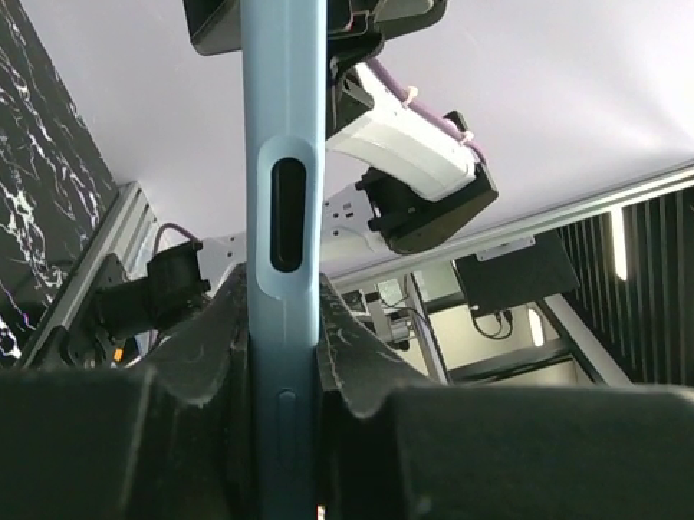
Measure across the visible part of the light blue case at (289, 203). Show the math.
Real span ≈ 1.1 cm
Opposite edges: (247, 203), (321, 203)
Span in the image = 321 - 247 = 74 px
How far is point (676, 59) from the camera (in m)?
0.860
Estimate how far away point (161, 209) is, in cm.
94.8
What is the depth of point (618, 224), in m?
3.878
